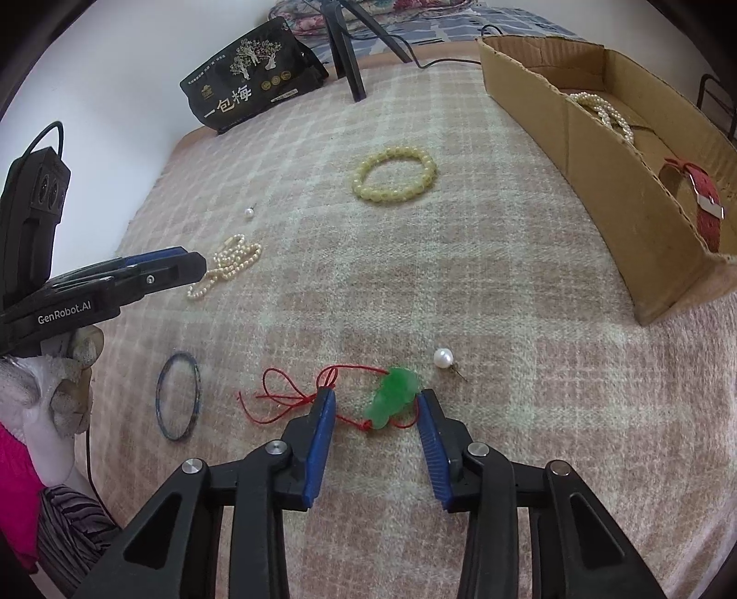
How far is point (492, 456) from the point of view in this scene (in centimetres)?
7.2

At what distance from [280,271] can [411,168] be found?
11.3 cm

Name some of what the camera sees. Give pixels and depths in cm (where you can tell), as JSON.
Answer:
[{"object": "red strap", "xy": [704, 207]}, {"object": "pearl strand", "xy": [603, 111]}, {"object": "green jade pendant", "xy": [391, 401], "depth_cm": 12.2}, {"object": "cardboard box", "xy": [612, 184]}, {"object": "pearl earring", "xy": [443, 357], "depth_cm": 12.0}, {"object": "red cord", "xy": [285, 396]}]

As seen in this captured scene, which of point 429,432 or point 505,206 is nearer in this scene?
point 429,432

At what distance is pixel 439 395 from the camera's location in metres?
0.117

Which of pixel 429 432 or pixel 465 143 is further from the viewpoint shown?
pixel 465 143

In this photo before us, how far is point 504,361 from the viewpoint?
112 mm

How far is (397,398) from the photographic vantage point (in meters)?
0.122

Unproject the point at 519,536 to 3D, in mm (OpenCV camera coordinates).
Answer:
(62, 89, 79)

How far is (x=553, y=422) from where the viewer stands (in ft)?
0.309

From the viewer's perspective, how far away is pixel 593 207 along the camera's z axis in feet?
0.362

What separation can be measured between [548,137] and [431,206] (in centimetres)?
9.6

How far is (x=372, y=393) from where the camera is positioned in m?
0.127

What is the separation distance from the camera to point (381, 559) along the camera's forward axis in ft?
0.310

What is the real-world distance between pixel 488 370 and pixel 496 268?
50 mm

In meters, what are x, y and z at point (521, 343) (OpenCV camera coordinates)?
(0.066, 0.010, 0.112)

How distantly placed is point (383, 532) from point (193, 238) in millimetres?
298

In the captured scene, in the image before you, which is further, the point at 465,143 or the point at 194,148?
the point at 194,148
